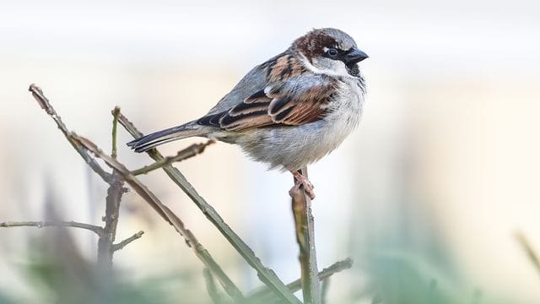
longest side of the house sparrow seen at x=286, y=105 = 14 cm.
